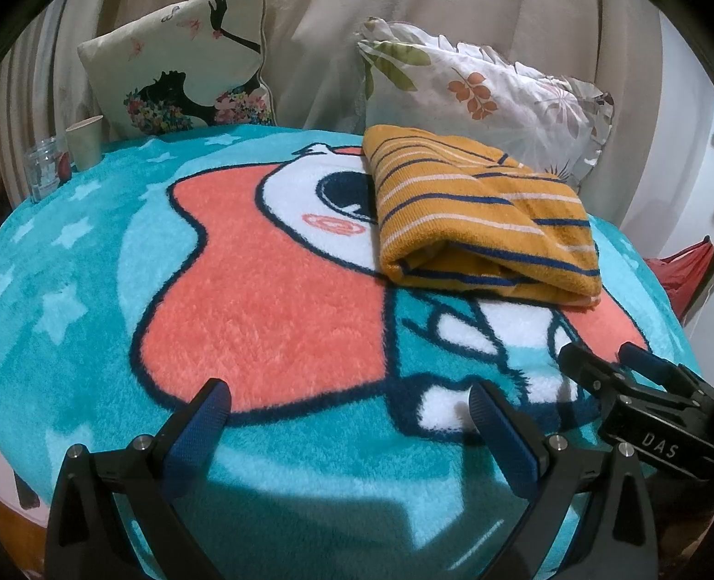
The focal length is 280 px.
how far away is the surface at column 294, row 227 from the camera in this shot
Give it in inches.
7.8 in.
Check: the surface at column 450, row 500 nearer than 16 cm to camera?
Yep.
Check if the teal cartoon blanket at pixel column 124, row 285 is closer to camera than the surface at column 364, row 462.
Nope.
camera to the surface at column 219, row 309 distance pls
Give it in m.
0.136 m.
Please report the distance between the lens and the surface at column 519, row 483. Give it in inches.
2.4 in.
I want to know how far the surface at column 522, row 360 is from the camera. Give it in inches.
5.7 in.
